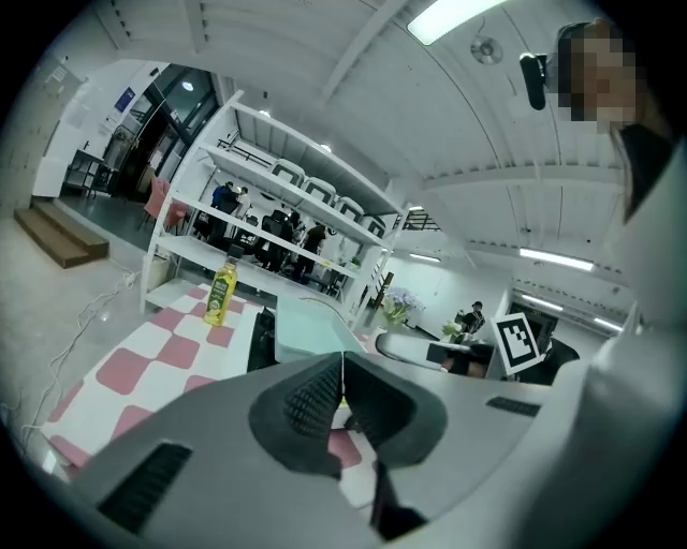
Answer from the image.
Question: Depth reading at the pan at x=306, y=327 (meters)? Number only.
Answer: 0.35

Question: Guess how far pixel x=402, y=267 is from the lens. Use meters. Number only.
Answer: 5.91

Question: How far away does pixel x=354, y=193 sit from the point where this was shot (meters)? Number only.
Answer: 1.73

